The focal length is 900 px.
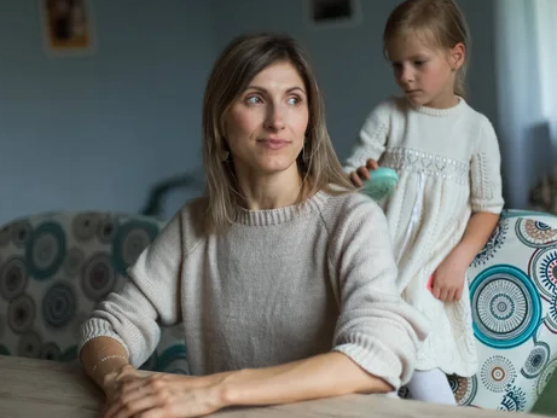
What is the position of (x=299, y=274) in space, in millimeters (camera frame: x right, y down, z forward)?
(33, 105, 1447)

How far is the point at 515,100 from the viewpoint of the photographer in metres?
4.05

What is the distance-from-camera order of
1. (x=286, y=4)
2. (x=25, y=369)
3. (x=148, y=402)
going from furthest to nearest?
(x=286, y=4) > (x=25, y=369) > (x=148, y=402)

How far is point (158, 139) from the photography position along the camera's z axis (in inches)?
195

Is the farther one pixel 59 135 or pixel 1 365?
pixel 59 135

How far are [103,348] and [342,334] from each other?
0.38m

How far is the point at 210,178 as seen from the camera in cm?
151

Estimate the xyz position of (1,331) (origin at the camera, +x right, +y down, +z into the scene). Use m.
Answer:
(-0.74, 0.33, 2.41)

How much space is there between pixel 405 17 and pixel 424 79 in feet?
0.40

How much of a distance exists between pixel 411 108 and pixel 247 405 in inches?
34.3

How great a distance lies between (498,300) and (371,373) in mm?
662

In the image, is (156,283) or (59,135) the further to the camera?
(59,135)

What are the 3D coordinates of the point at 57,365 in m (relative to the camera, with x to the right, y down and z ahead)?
(-0.35, 0.25, 1.45)

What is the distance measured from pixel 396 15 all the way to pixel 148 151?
10.9ft

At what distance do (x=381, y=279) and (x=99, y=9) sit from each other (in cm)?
360

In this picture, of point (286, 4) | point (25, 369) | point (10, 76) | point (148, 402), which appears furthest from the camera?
point (286, 4)

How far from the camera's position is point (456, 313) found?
179 cm

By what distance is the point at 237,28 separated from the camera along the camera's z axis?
527 cm

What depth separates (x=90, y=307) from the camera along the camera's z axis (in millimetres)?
2312

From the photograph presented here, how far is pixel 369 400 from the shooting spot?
1.11 metres

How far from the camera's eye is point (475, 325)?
5.90ft

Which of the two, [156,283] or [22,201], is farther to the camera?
[22,201]

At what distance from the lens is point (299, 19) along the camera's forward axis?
4970 millimetres
